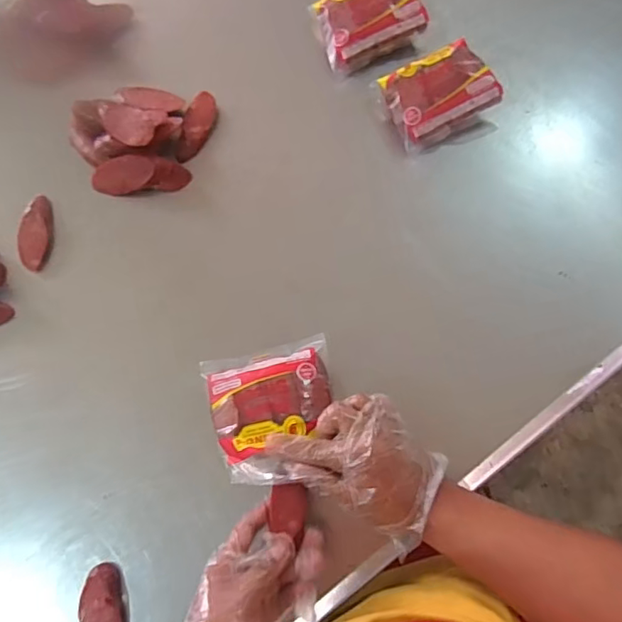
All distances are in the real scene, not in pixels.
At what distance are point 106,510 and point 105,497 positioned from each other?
0.047ft

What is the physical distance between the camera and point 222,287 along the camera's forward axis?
0.773 meters

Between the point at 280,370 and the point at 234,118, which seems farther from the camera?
the point at 234,118

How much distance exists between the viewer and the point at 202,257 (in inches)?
29.63

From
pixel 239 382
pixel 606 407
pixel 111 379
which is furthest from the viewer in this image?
pixel 606 407

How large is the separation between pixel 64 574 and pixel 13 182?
0.480 metres

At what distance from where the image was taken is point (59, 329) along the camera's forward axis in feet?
2.276

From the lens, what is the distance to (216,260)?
76.4 cm

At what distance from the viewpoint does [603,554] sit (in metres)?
0.420

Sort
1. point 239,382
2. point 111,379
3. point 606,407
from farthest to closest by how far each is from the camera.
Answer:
point 606,407, point 111,379, point 239,382

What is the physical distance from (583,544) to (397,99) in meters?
0.510

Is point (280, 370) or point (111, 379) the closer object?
point (280, 370)

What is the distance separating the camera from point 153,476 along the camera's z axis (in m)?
0.659

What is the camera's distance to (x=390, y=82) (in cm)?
66.3

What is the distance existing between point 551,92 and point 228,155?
432 millimetres

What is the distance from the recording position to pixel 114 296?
71.0cm

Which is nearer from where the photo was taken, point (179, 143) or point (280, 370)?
point (280, 370)

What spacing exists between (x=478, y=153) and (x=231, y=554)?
0.573 m

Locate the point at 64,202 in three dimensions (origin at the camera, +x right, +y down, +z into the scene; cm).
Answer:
(-31.4, -13.9, 71.7)

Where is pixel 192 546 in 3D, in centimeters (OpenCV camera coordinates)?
(-13.0, 26.0, 62.5)

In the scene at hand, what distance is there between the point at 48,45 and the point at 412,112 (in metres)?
0.484

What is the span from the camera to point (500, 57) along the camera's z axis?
707 mm

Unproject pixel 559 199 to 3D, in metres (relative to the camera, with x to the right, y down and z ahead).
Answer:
(0.334, -0.151, 0.717)
